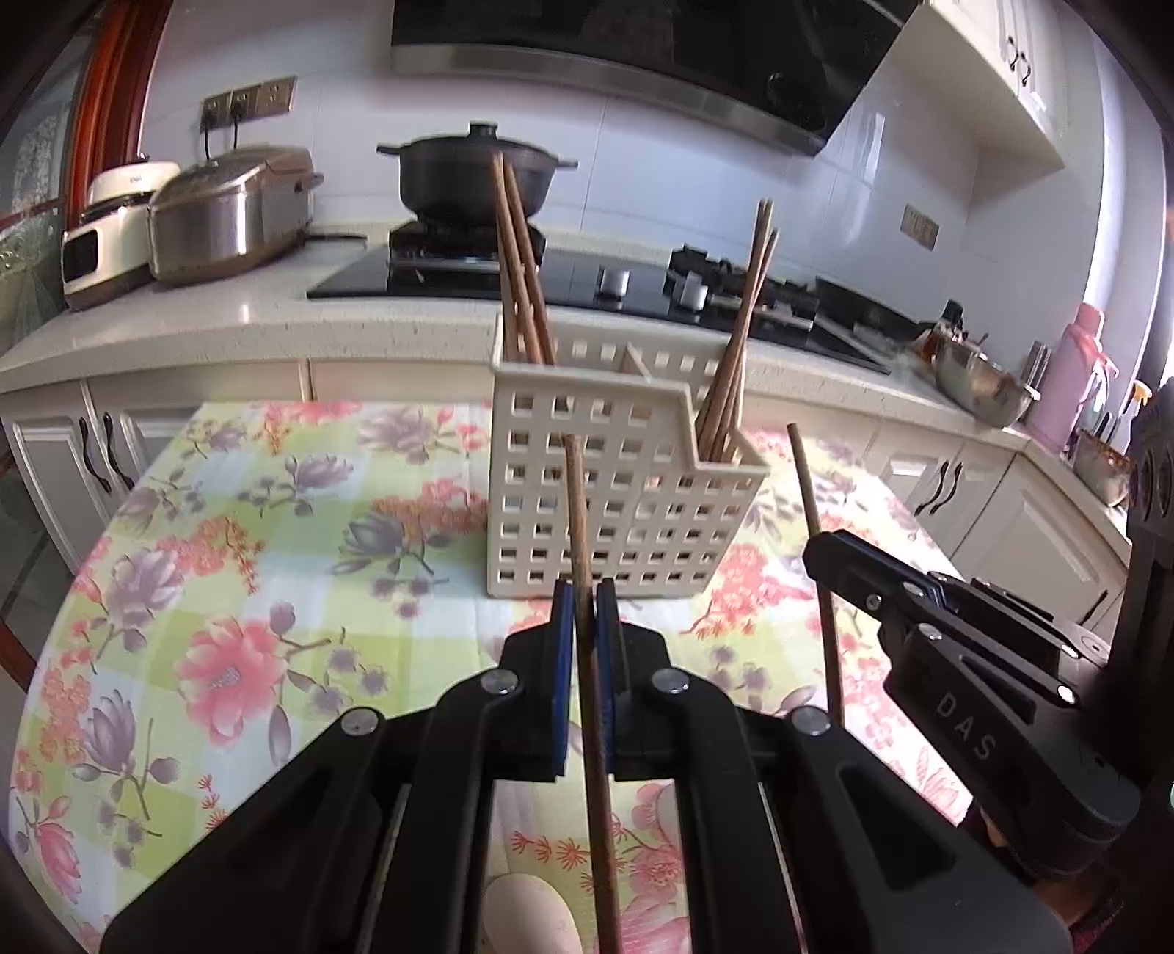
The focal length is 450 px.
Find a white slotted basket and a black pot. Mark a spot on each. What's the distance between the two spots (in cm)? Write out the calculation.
White slotted basket: pixel (625, 385), depth ~ 18.2 cm
Black pot: pixel (446, 173), depth ~ 45.8 cm
Gap across the image ~ 40.2 cm
Depth gap = 45.8 - 18.2 = 27.6 cm
Straight-line distance = sqrt(gap across the image**2 + depth gap**2) = sqrt(40.2**2 + 27.6**2) = 48.8 cm
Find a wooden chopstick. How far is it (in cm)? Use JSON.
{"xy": [808, 494], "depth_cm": 16.6}
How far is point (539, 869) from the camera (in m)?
0.140
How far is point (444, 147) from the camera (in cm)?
43.6
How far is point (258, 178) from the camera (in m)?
0.410
